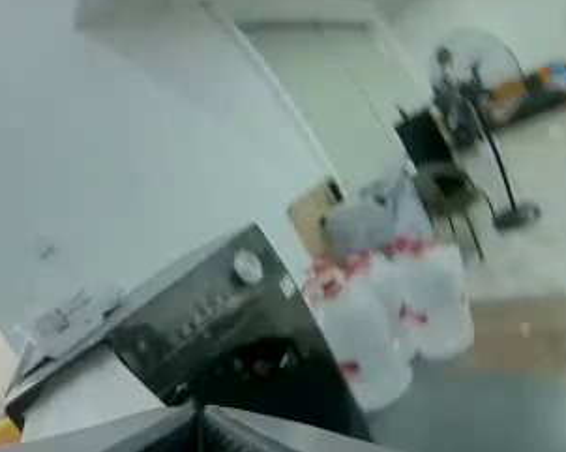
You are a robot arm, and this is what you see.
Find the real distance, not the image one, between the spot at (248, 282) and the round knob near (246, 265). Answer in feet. 0.1 ft or so.
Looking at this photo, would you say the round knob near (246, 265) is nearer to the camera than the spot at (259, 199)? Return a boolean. true
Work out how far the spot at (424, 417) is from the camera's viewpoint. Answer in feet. Close to 2.8 ft.
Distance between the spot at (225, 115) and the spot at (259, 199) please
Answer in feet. About 2.0 ft.
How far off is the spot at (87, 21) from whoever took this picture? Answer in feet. Approximately 4.3 ft.
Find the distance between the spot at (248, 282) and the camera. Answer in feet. I'd say 1.8 ft.
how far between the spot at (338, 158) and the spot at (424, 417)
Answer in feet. About 7.6 ft, straight-line.
